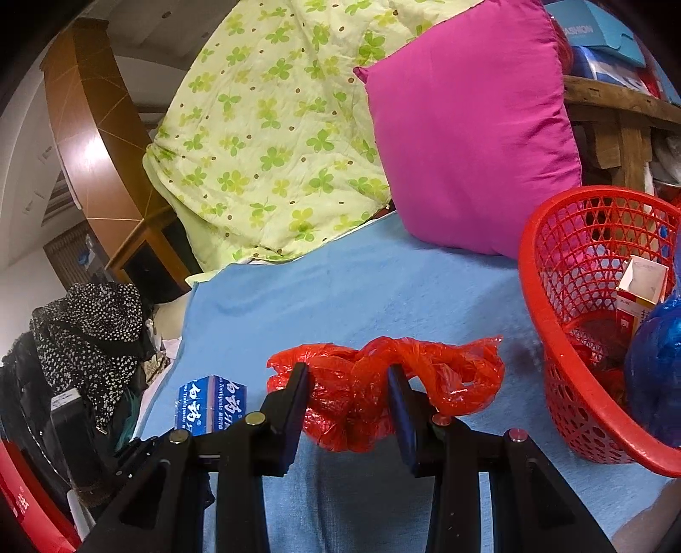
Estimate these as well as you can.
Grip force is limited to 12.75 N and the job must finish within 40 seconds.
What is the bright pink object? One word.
Pillow
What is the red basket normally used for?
It is used for holding or carrying things.
please estimate depth for the crumpled red plastic bag @ x=382, y=379
Report lengths in centimetres.
Close to 11.8 centimetres.
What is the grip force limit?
12.75 N
Roughly how much farther back than the surface at x=400, y=354 is the basket @ x=553, y=272 (centimetres)?
Around 4.3 centimetres deeper.
How far apart are the basket @ x=553, y=272 and the crumpled red plastic bag @ x=382, y=379 in real space, point to point (centimetres)?
Roughly 17.3 centimetres.
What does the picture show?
A black gripper is at a crumpled red plastic bag above a blue cloth, with household items around it.
